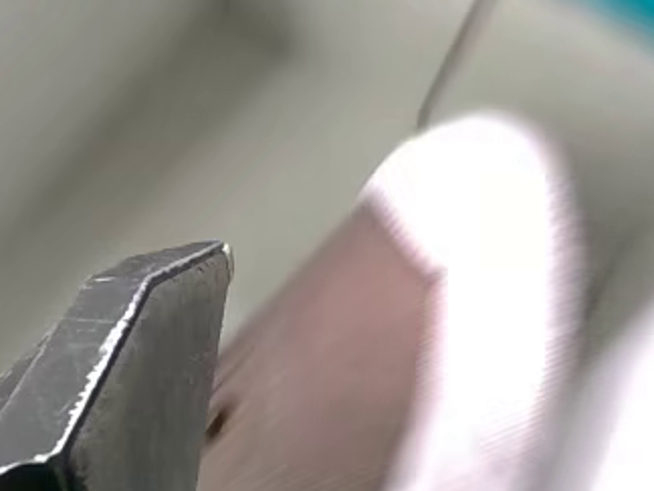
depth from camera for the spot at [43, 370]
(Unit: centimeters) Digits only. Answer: 6.8
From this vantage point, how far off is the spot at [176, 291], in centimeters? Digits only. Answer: 8.4
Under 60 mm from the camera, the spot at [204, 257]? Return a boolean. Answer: false
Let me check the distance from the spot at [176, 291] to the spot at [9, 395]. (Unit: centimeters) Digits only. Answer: 2.2
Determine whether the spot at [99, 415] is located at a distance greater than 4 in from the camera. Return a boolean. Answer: false
